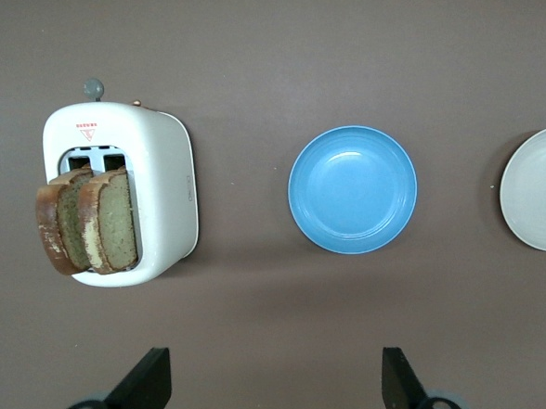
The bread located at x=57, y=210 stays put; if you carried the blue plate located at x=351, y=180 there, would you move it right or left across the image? Left
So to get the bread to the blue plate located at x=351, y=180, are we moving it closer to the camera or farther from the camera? Farther
